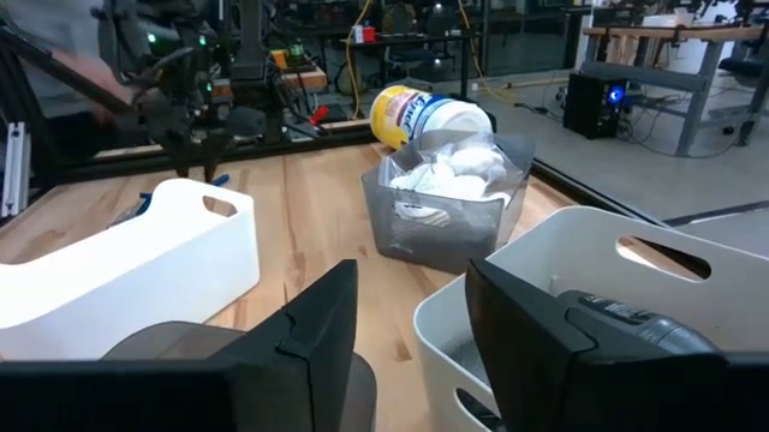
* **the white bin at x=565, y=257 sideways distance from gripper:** right 5.4 in
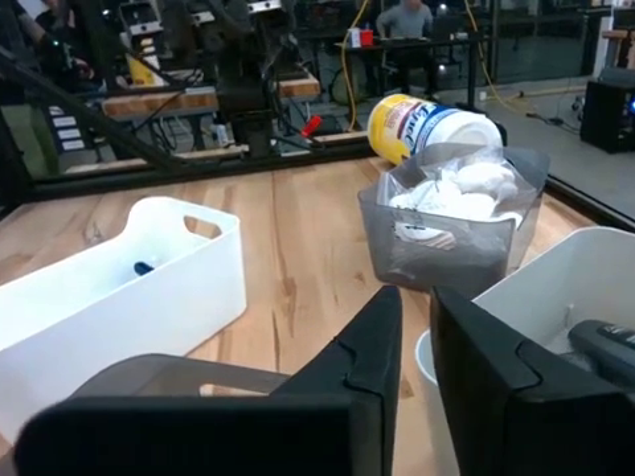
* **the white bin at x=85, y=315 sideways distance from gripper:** left 7.4 in
